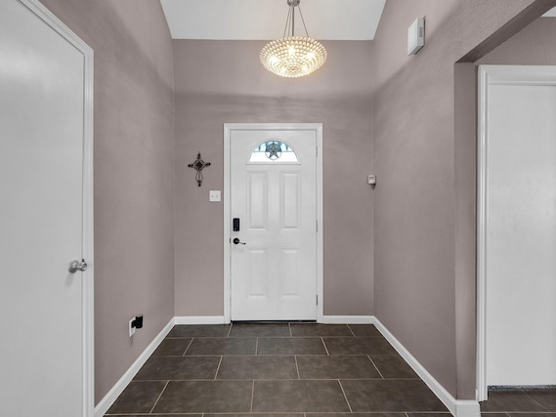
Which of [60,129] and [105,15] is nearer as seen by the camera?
[60,129]

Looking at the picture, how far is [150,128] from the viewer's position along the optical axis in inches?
95.9

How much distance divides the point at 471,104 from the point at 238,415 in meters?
2.22

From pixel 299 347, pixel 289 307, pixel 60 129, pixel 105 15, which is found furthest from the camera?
pixel 289 307

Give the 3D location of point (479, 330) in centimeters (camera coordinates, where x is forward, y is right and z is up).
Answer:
(177, 117, -71)

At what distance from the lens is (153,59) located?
98.7 inches

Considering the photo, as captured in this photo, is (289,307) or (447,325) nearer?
(447,325)

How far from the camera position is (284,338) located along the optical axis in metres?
2.71

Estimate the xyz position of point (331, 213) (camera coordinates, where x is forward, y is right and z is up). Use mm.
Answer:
(3115, 556, -52)

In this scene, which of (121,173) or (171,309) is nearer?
(121,173)

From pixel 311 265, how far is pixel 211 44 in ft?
8.28

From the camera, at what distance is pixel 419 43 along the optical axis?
6.73ft

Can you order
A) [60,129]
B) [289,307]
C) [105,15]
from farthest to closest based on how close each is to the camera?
[289,307] → [105,15] → [60,129]

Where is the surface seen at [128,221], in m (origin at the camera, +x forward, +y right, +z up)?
(2.01, -1.03, -0.09)

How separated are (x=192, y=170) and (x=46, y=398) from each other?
2.18m

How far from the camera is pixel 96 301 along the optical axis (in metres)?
1.63

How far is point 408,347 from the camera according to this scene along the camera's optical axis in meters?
2.32

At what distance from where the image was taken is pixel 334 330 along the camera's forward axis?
2.93 m

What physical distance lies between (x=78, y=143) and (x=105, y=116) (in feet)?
1.10

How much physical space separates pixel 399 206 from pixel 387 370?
1.26 m

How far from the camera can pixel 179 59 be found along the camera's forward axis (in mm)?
3050

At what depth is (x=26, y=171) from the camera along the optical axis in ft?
3.73

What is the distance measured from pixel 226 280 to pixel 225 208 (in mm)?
749
